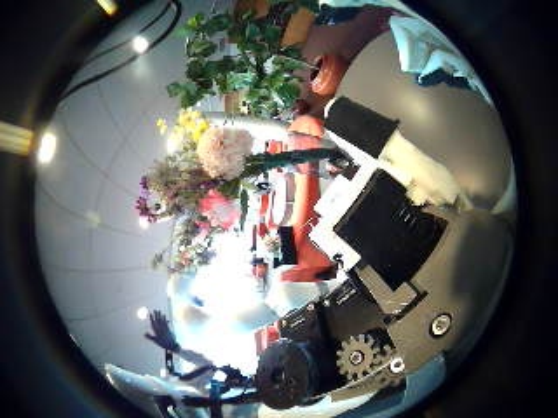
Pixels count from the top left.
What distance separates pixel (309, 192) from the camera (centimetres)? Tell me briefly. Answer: It's 105.9 cm away.
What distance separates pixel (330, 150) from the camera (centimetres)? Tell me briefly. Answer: It's 34.7 cm away.
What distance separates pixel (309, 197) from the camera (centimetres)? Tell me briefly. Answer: It's 106.1 cm away.
